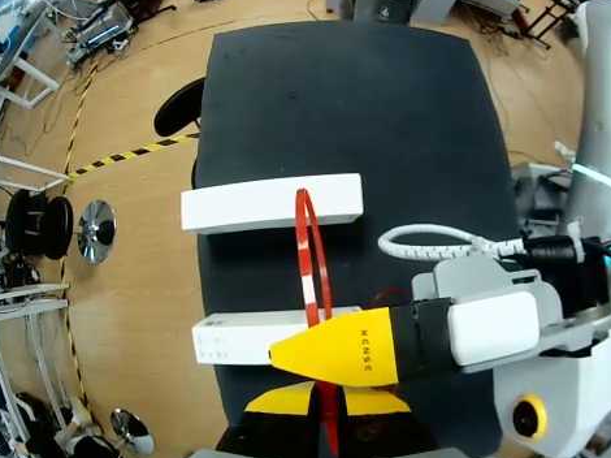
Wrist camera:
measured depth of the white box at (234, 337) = 38.1 cm
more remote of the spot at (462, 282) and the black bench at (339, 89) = the black bench at (339, 89)
